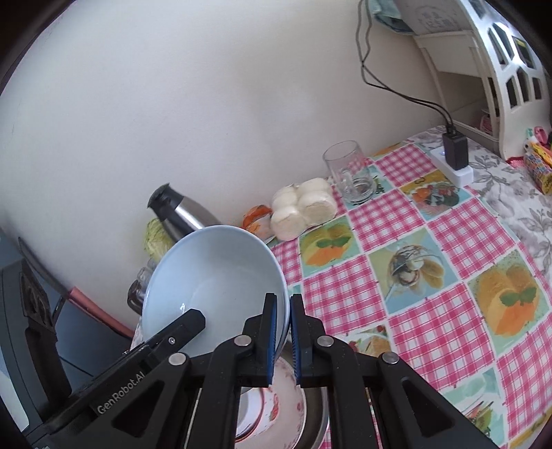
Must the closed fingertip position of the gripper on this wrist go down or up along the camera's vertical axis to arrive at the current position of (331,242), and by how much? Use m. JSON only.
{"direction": "up", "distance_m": 0.037}

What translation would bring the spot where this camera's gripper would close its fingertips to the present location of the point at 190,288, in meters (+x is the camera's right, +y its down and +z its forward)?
(-0.075, 0.001, 0.034)

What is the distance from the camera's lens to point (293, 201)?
46.1cm

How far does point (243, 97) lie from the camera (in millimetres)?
451

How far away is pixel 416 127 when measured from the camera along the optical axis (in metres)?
0.48

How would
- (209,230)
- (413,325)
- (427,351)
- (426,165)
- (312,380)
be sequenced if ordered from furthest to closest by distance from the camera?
(426,165), (413,325), (427,351), (209,230), (312,380)

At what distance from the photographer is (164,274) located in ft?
0.49

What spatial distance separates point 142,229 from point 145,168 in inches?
10.54

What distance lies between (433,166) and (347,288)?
0.34 meters

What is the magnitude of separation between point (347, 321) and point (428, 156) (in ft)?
1.37

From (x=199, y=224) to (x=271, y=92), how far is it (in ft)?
1.27

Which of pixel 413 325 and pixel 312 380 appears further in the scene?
pixel 413 325

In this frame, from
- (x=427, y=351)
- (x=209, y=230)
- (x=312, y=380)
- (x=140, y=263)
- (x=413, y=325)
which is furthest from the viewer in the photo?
(x=140, y=263)

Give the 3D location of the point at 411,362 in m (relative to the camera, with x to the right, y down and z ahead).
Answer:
(0.162, 0.147, 0.195)

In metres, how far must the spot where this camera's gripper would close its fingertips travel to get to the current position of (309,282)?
0.26

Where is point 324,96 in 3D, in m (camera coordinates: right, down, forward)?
(0.116, -0.386, 0.450)

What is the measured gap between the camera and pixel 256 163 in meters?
0.58

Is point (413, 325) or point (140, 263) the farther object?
point (140, 263)

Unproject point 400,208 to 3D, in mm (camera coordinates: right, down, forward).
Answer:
(227, -66, 350)

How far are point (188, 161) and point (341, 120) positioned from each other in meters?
0.46

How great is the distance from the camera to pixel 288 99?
458 mm

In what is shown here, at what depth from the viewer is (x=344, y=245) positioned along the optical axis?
0.38 m

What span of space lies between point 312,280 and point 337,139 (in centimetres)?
40.5

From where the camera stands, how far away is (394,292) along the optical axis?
0.27 m

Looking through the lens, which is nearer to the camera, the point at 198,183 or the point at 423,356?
the point at 423,356

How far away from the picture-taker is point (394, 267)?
294 millimetres

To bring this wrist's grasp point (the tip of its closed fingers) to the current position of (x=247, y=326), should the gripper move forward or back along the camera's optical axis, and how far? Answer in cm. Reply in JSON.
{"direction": "back", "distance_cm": 3.6}
